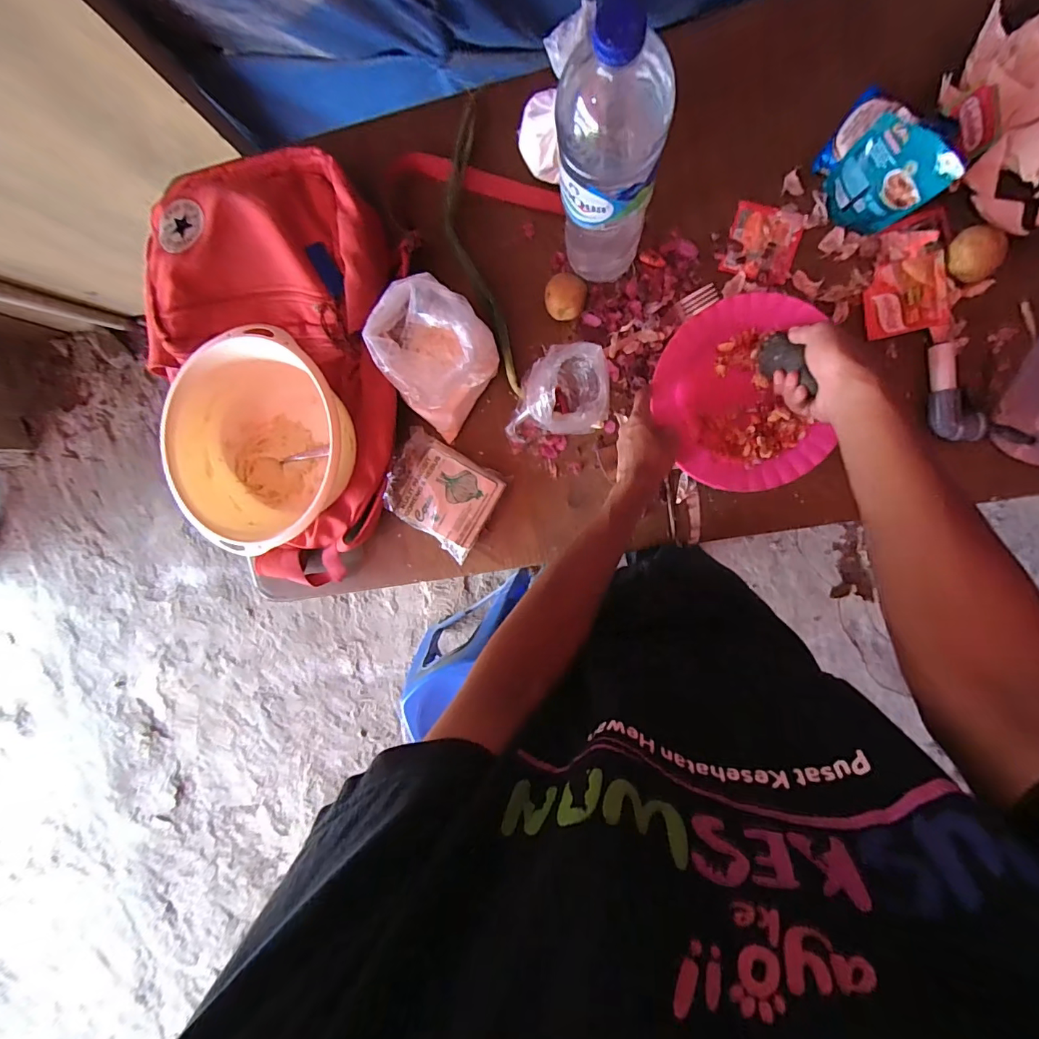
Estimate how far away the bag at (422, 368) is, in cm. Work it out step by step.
Edges: (379, 300), (481, 394)
Actual span ~ 16.8 cm
Span in the image = sqrt((481 - 379)**2 + (394 - 300)**2) = 139 px
Focal length ~ 470 px
Distance from the camera = focal length * actual span / span in the image = 470 * 16.8 / 139 = 56.8 cm
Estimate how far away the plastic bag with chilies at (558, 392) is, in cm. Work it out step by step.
Edges: (513, 414), (609, 414)
Actual span ~ 11.5 cm
Span in the image = 609 - 513 = 96 px
Distance from the camera = focal length * actual span / span in the image = 470 * 11.5 / 96 = 56.3 cm
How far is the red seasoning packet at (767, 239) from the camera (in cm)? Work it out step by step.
Edges: (787, 207), (761, 286)
Actual span ~ 10.0 cm
Span in the image = sqrt((787 - 761)**2 + (286 - 207)**2) = 83 px
Distance from the camera = focal length * actual span / span in the image = 470 * 10.0 / 83 = 56.6 cm
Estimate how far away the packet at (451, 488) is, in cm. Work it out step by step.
Edges: (392, 466), (486, 525)
Actual span ~ 14.8 cm
Span in the image = sqrt((486 - 392)**2 + (525 - 466)**2) = 111 px
Distance from the camera = focal length * actual span / span in the image = 470 * 14.8 / 111 = 62.7 cm
